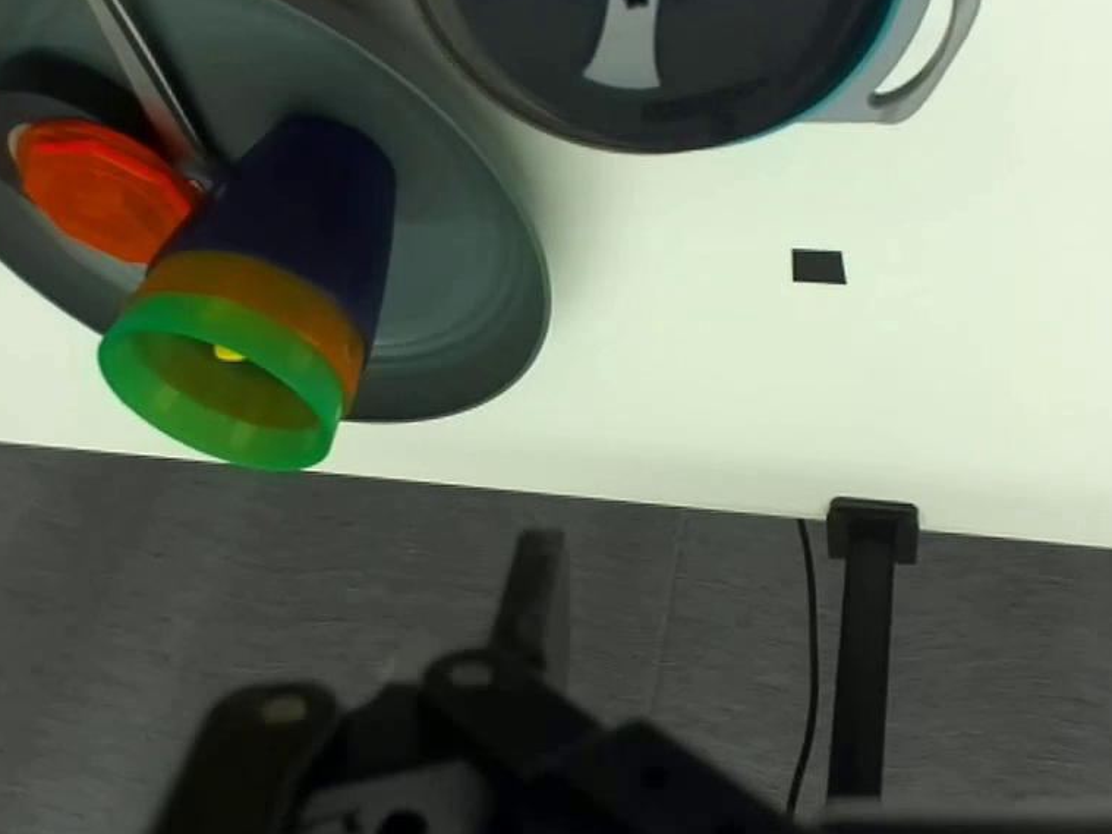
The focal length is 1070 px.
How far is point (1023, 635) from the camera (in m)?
1.006
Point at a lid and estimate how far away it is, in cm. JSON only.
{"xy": [657, 21], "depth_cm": 25.3}
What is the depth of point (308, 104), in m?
0.385
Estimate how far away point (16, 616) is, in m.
1.044
